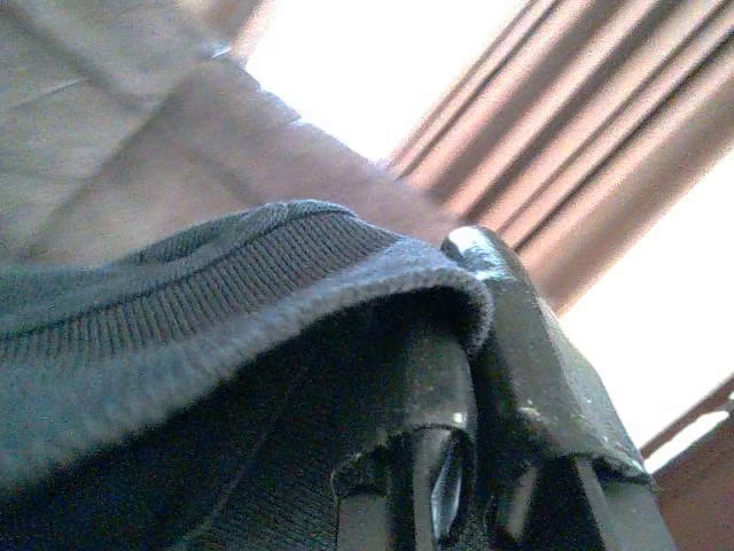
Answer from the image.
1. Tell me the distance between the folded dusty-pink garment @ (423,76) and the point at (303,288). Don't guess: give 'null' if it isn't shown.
null
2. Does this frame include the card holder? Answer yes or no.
no
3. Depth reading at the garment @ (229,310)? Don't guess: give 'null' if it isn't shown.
approximately 2.8 inches
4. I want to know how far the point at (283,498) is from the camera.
approximately 3.2 inches
